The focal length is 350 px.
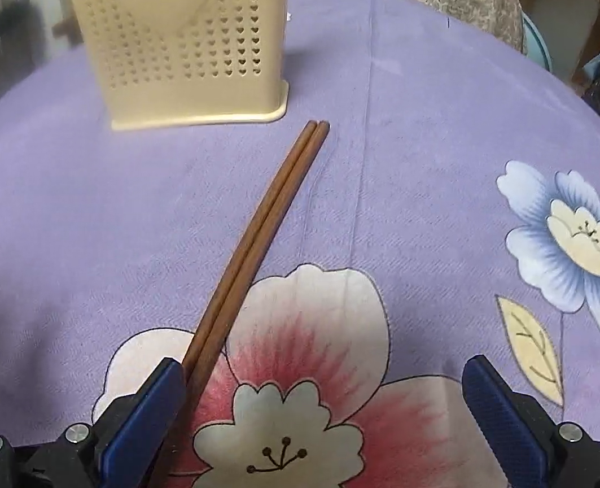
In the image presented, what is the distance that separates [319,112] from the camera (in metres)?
0.23

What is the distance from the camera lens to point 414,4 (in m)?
0.42

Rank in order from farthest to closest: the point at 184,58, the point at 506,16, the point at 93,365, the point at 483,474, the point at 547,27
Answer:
1. the point at 547,27
2. the point at 506,16
3. the point at 184,58
4. the point at 93,365
5. the point at 483,474

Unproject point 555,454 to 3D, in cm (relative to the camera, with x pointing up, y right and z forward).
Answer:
(-4.9, 5.9, 5.3)

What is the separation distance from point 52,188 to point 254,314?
0.17 metres

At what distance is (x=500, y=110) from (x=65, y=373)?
35.0 centimetres

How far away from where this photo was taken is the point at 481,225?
17.1cm

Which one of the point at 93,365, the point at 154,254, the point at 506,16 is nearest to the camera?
the point at 93,365

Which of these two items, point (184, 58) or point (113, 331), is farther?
point (184, 58)

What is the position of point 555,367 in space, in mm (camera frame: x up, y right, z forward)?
(-56, 118, 121)

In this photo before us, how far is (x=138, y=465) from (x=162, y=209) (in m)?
0.14

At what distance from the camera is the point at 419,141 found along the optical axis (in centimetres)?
21.3

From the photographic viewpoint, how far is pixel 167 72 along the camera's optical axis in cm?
19.2

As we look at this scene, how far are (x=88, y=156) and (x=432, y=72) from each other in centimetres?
29.8

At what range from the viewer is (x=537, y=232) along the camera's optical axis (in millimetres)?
169

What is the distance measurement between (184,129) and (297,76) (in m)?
0.10

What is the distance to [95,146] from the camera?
21.6 centimetres

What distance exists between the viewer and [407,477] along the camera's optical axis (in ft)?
0.33

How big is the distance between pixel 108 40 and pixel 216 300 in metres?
0.18

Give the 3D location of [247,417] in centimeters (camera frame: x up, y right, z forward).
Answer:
(-6.4, -2.0, 11.6)

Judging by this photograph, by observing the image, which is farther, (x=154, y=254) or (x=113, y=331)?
(x=154, y=254)

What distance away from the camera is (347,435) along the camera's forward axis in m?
0.11

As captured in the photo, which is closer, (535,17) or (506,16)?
(506,16)
